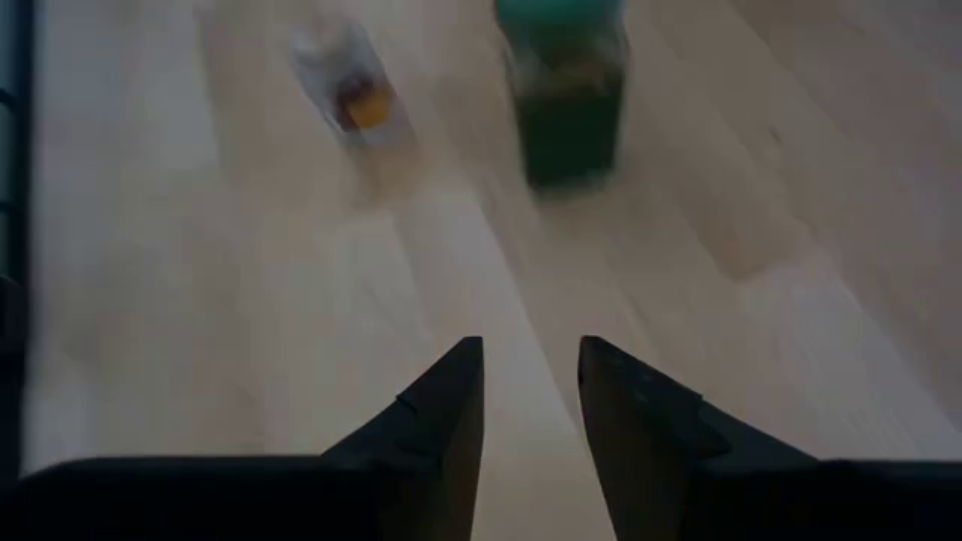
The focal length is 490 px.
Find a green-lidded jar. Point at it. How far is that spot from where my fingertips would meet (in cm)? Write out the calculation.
Where the fingertips would meet: at (532, 355), depth ≈ 10.9 cm
Green-lidded jar: at (562, 32), depth ≈ 16.5 cm
Ahead = object depth − fingertip depth = 16.5 − 10.9 = 5.6 cm
Right of the fingertips ≈ 1.6 cm
Down from the fingertips ≈ -10.0 cm
Straight-line distance = √(ahead² + right² + down²) = √(5.6² + 1.6² + (-10.0)²) = 11.6 cm
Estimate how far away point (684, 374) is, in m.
0.200
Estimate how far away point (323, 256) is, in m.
0.247
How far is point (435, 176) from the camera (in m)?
0.255
